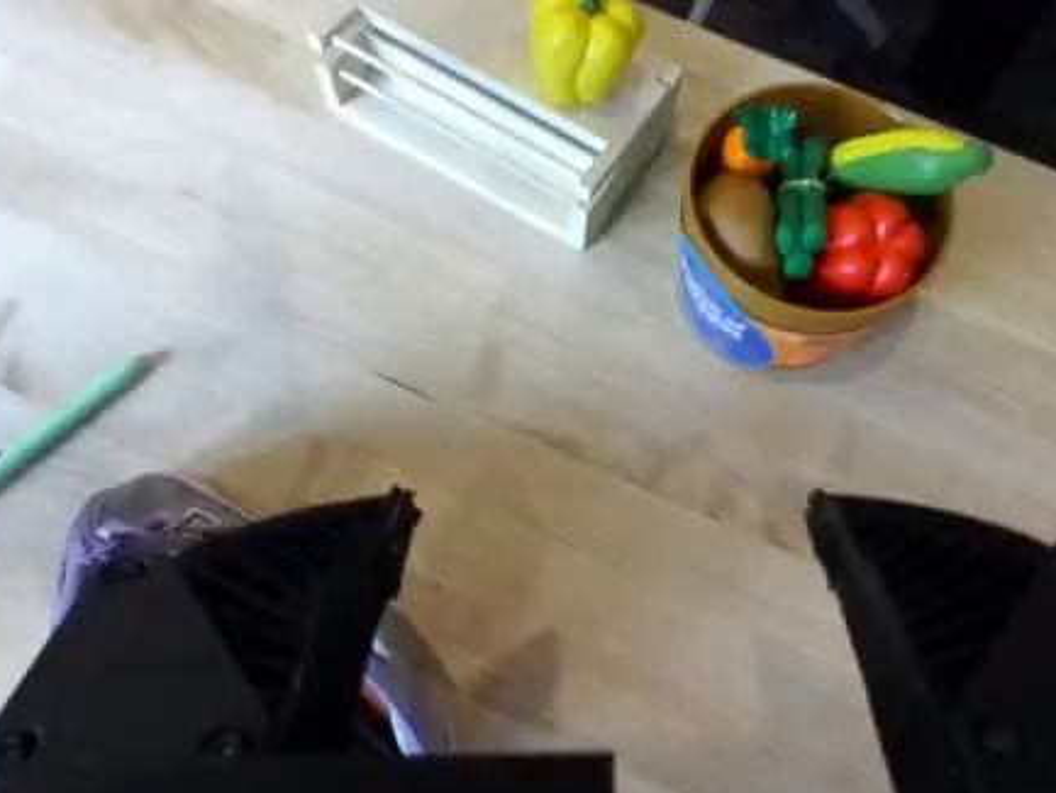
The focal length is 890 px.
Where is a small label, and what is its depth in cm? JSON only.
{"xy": [725, 328], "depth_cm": 47.2}
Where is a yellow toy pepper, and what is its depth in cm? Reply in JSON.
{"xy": [574, 69], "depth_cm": 47.0}
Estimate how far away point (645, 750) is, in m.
0.443
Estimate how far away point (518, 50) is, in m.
0.509
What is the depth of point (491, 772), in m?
0.100
